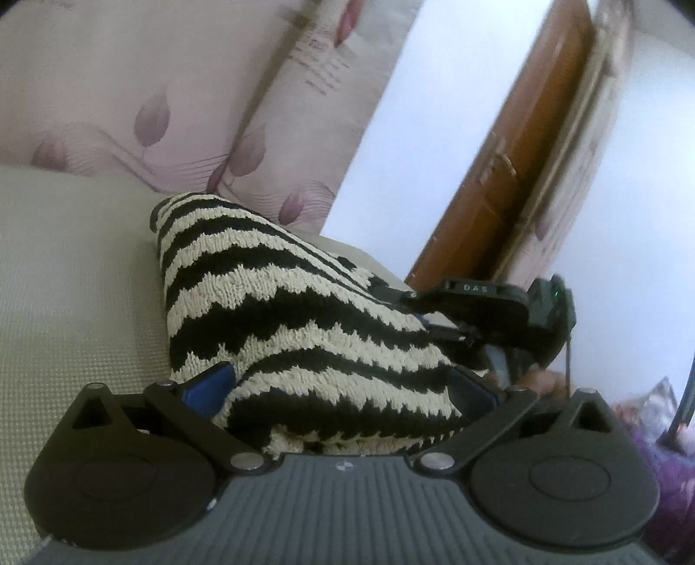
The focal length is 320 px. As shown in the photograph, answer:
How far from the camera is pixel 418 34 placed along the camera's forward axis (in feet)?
1.566

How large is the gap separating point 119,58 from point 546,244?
139.3cm

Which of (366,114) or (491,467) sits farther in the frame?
(366,114)

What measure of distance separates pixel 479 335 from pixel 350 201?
450 mm

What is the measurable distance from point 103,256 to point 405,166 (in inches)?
24.52

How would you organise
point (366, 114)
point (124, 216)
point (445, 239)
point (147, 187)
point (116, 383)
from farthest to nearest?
point (445, 239)
point (366, 114)
point (147, 187)
point (124, 216)
point (116, 383)

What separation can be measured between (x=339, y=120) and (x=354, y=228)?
0.256 meters

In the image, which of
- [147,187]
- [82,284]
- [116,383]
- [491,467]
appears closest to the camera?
[491,467]

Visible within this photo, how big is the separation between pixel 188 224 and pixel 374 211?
56.1 cm

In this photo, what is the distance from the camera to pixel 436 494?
4.7 cm

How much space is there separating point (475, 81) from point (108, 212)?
0.805 metres

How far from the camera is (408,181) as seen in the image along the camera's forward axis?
2.305ft

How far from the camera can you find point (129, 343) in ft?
0.497

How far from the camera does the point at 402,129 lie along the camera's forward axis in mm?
603

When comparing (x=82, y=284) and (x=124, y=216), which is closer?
(x=82, y=284)

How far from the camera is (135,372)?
5.38 inches

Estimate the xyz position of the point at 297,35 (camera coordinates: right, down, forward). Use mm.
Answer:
(-69, -367, 356)

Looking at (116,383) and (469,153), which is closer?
(116,383)

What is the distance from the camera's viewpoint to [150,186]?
37.7cm

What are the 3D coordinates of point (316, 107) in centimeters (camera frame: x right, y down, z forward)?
(-4.4, -28.3, 44.5)

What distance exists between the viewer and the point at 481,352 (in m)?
0.266

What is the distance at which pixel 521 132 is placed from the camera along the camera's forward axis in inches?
32.92

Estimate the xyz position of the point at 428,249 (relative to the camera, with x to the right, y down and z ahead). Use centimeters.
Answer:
(24.1, -10.7, 89.3)
